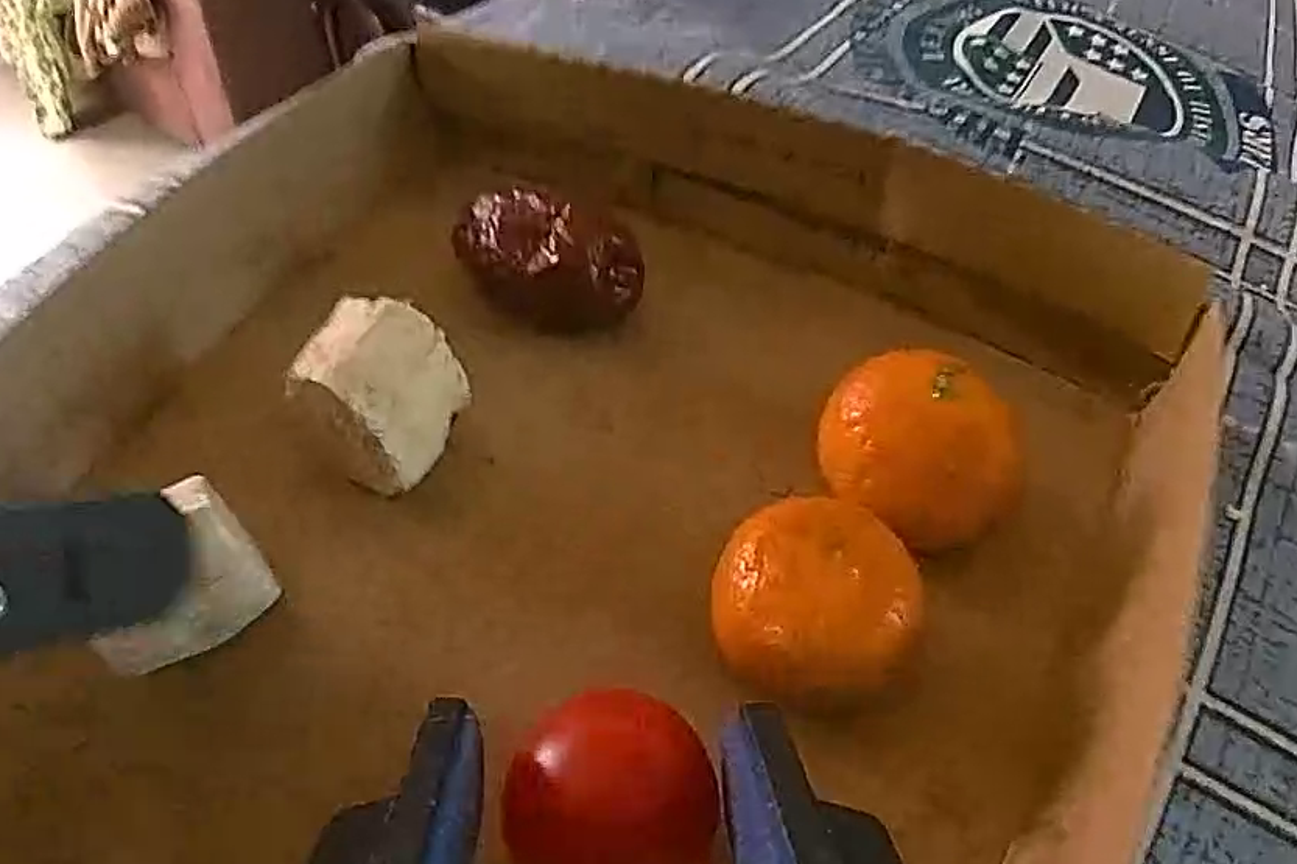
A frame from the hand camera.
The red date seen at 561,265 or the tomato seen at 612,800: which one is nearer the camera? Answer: The tomato
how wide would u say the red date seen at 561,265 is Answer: 27 mm
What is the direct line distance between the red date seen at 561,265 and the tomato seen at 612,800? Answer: 110 mm
